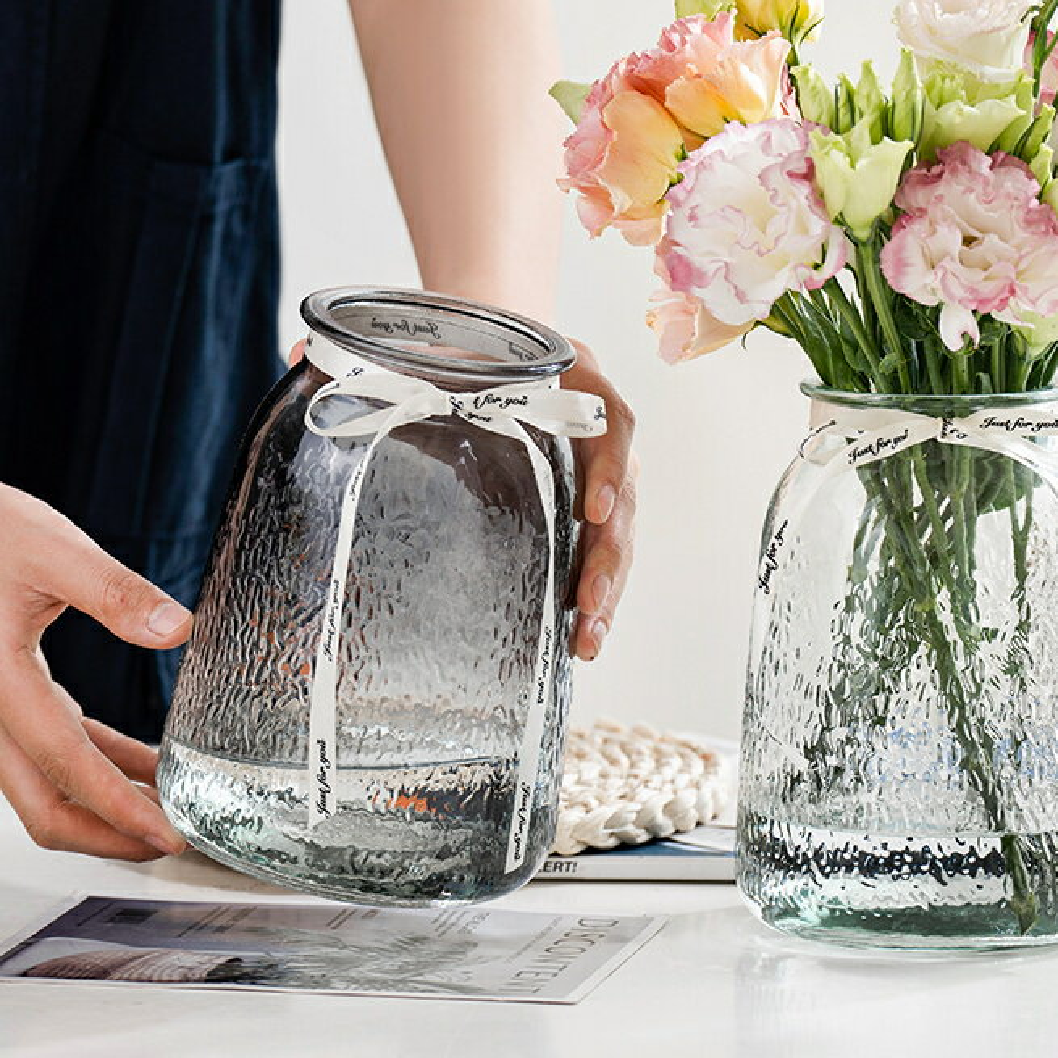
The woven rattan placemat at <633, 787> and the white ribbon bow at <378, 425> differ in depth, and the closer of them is the white ribbon bow.
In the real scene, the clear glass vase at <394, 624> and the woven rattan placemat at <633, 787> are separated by 11 inches, point to point.
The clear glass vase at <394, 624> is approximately 5 inches in width.
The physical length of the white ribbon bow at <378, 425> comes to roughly 6 inches.
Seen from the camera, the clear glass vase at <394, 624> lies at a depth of 38 inches.
